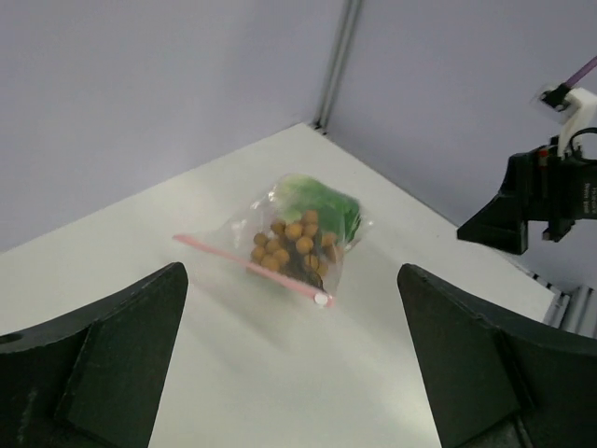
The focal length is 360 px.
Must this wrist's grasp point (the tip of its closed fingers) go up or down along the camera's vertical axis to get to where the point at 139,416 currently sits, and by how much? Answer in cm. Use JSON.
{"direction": "down", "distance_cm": 3.6}

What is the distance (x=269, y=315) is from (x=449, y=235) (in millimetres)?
445

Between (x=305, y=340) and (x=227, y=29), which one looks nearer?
(x=305, y=340)

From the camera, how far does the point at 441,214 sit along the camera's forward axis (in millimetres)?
857

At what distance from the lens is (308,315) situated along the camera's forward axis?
1.922ft

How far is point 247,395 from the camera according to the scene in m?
0.48

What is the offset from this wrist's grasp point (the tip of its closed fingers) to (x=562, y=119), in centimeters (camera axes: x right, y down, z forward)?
(25.4, -12.3, 19.6)

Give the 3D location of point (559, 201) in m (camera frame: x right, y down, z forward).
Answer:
(0.244, -0.025, 0.338)

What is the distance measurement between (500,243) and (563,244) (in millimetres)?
497

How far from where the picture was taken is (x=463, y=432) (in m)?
0.10

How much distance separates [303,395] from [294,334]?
0.09 m

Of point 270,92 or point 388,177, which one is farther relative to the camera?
point 388,177

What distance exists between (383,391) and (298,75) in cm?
68.3

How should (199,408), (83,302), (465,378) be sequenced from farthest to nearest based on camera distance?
(83,302)
(199,408)
(465,378)

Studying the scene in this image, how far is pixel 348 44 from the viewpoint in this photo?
0.87 m

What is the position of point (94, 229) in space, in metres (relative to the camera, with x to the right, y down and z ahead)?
(-0.348, 0.003, 0.612)

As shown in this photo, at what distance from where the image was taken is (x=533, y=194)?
0.35m

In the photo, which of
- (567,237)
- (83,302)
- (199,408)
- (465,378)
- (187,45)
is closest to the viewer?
(465,378)

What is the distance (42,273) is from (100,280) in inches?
3.25

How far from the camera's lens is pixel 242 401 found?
477 mm

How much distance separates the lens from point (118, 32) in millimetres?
481

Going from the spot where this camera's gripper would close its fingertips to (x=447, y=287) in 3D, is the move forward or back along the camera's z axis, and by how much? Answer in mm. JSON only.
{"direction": "back", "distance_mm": 33}

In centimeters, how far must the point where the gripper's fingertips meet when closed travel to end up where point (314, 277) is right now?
36.5

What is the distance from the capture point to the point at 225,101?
714 millimetres

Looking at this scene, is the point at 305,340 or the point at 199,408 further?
the point at 305,340

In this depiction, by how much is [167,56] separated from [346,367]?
546 millimetres

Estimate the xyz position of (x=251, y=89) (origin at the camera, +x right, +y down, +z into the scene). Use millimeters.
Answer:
(-100, -286, 750)
